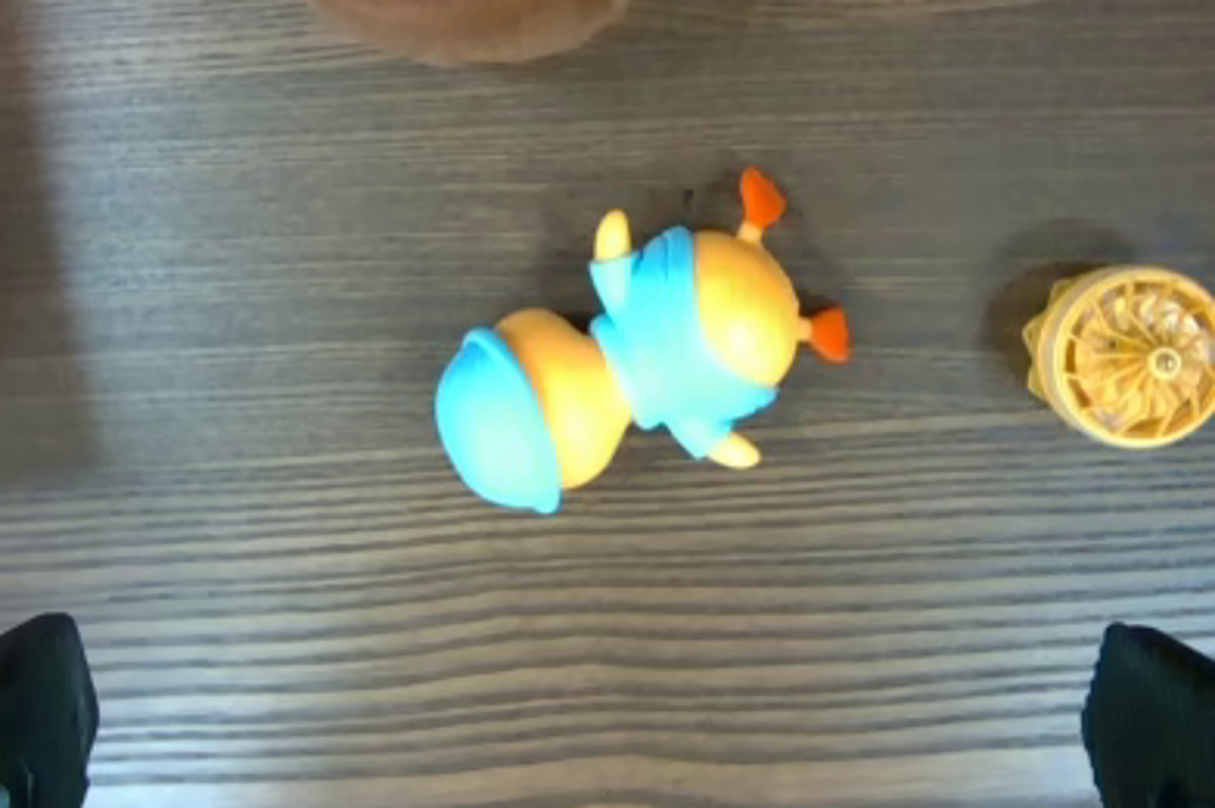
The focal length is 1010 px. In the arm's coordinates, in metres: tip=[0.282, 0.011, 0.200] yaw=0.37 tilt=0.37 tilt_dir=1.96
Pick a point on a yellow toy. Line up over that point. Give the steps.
Yellow toy: at (1126, 337)
Spot straight below the gripper: (603, 392)
Gap right in the image ≈ 0.144 m
Gap up in the image ≈ 0.015 m
Image right, in the arm's axes = (cos(yaw), sin(yaw)) = (cos(0.37), sin(0.37)) = (0.932, 0.362)
Image up, in the arm's axes = (-sin(yaw), cos(yaw)) = (-0.362, 0.932)
Move = gap right × image right + gap up × image up = 0.144 × (0.932, 0.362) + 0.015 × (-0.362, 0.932) = (0.129, 0.066) m
Goal = tip + move = (0.282, 0.011) + (0.129, 0.066) = (0.411, 0.077) m
Distance to move = √(0.129² + 0.066²) = 0.145 m
Lined up already (within 0.02 m)? 0.145 ≥ 0.02, so no
